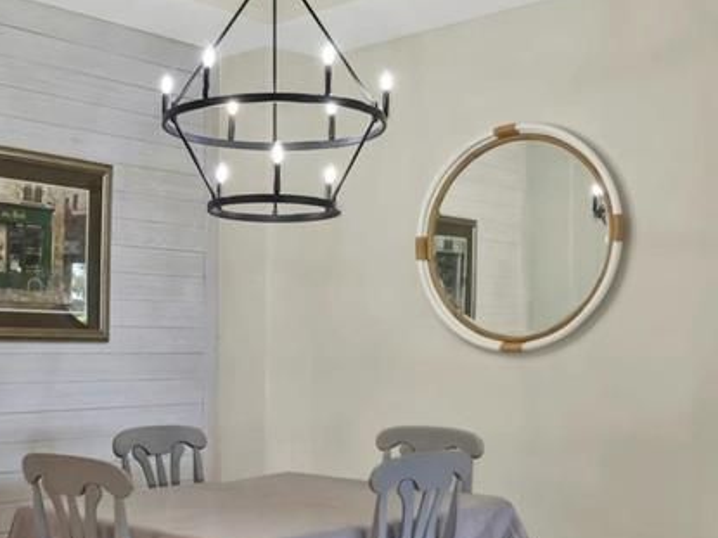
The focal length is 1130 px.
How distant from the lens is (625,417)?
175 inches

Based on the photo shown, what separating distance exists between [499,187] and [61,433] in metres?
2.12

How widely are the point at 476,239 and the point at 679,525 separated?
1.40m

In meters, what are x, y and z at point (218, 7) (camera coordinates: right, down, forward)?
(-0.59, -1.08, 4.75)

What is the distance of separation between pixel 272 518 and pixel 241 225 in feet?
7.74

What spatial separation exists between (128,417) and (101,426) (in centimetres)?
17

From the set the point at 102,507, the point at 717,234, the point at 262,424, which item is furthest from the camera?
the point at 262,424

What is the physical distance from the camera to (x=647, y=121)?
4.47 meters

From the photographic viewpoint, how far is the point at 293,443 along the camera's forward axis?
5.33 m

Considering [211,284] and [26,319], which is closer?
[26,319]

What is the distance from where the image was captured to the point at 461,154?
4901 millimetres

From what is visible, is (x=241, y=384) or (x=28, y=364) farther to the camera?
(x=241, y=384)

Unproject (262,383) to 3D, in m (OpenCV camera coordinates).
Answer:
(-0.46, 0.55, 5.34)

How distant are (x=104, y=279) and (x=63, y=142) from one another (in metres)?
0.62

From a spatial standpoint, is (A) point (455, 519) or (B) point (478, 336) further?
(B) point (478, 336)

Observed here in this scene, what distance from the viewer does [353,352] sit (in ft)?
17.1

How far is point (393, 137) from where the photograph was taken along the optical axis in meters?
5.17

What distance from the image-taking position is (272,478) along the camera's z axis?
161 inches

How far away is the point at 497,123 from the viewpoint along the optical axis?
485cm

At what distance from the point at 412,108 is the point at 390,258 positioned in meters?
0.67

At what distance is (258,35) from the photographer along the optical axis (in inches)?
203

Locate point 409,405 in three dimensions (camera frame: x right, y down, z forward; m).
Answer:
(0.22, 0.61, 5.03)

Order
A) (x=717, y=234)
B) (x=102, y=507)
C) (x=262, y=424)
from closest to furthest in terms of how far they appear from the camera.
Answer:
(x=102, y=507), (x=717, y=234), (x=262, y=424)
